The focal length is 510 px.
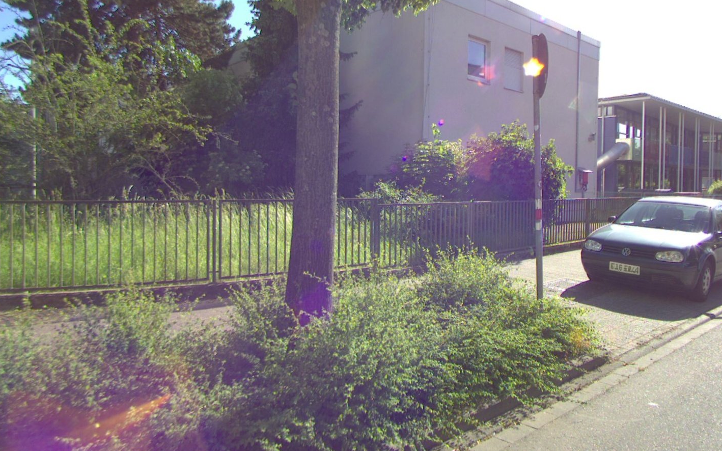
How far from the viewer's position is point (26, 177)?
26.3 feet

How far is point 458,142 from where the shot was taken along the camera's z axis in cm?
1391

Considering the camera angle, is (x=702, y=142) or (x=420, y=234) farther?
(x=702, y=142)

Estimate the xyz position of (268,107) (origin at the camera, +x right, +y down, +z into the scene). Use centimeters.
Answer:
(-248, -306, 1340)

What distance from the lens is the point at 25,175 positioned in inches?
340

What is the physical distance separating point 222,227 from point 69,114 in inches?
159

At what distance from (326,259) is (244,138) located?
751 centimetres

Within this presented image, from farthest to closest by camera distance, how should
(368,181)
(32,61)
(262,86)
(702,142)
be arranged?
(702,142) → (368,181) → (262,86) → (32,61)

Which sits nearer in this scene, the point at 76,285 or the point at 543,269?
the point at 76,285

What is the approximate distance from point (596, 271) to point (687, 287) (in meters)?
1.21

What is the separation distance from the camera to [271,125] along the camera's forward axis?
45.5 ft

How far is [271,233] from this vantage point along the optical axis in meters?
8.27

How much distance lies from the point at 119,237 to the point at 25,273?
4.45 feet

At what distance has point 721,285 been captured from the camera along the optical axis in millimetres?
8403

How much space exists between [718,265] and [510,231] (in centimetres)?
408

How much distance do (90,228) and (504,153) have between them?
8351 millimetres

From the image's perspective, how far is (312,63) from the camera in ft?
11.0

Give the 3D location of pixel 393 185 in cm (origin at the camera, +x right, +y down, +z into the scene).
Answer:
(78, -92, 1204)

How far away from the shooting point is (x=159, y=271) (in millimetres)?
6760

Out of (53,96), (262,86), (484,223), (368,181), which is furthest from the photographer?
(368,181)

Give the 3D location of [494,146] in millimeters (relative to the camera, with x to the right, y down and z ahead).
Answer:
(3149, -1807, 11855)

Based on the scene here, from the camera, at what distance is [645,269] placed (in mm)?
7387

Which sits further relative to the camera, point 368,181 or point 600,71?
point 600,71
